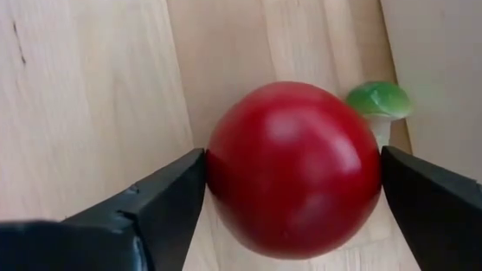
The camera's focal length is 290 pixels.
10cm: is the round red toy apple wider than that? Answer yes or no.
No

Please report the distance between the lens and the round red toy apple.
Its depth is about 8.6cm.

